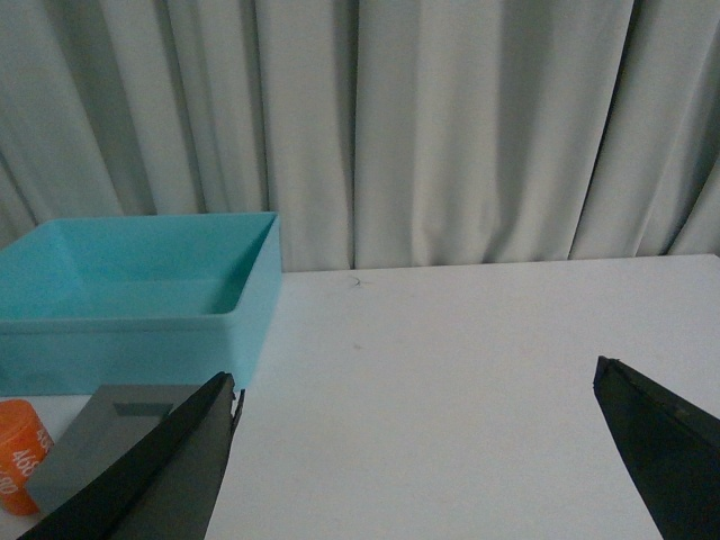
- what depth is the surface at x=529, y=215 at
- 62.4cm
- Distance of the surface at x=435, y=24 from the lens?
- 48.5cm
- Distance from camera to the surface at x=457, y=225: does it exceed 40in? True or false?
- False
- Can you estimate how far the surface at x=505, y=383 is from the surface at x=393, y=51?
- 37.9cm
